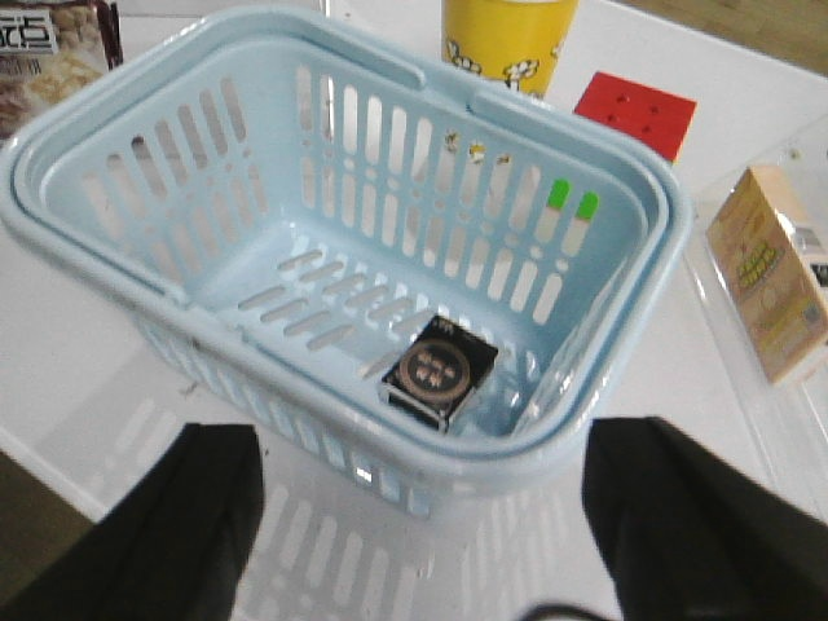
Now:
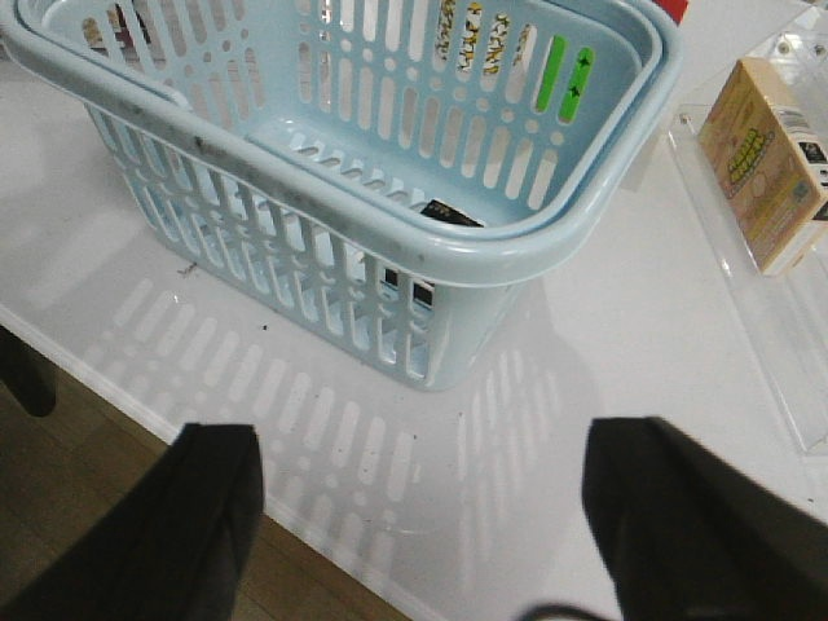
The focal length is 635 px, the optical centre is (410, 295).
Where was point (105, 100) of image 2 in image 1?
[104, 286]
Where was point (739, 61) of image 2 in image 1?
[749, 169]
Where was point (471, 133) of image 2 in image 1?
[475, 248]
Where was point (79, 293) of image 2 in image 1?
[82, 416]
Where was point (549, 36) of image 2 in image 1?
[551, 178]
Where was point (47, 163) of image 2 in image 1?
[53, 270]
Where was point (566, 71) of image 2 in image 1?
[569, 210]
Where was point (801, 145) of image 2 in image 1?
[812, 267]
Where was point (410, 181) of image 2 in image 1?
[415, 286]
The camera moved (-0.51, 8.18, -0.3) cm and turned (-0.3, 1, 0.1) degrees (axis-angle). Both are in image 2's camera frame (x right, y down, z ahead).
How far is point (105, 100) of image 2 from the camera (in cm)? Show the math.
In image 1: (104, 286)
Lens distortion: small
With the camera's turn undone = (104, 286) rotated by (0.3, -1, -0.1) degrees = (90, 283)
Disparity in y = 283 - 100 = 183 px
Pixels from centre = 283 - 295 = -12 px
Depth = (focal length · move down - pixels from centre · move ahead) / disparity = (635 · 8.18 - (-12) · (-0.3)) / 183 = (5194.3 - 3.6) / 183 = 5190.7 / 183 = 28.4 cm
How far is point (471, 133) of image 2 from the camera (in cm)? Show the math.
In image 1: (475, 248)
Lens distortion: small
With the camera's turn undone = (475, 248) rotated by (0.3, -1, -0.1) degrees = (464, 245)
Disparity in y = 245 - 133 = 112 px
Pixels from centre = 245 - 295 = -50 px
Depth = (focal length · move down - pixels from centre · move ahead) / disparity = (635 · 8.18 - (-50) · (-0.3)) / 112 = (5194.3 - 15) / 112 = 5179.3 / 112 = 46.2 cm
